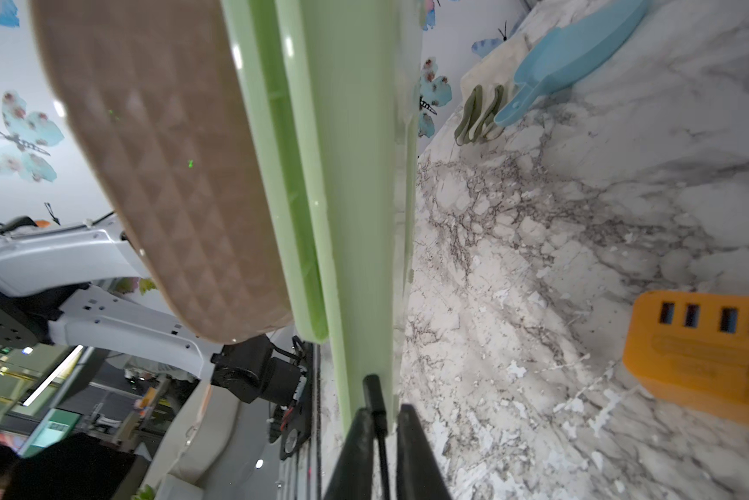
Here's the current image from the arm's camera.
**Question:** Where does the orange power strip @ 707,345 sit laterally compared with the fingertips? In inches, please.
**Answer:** 6.2 inches right.

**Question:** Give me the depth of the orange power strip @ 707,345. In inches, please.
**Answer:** 5.5 inches.

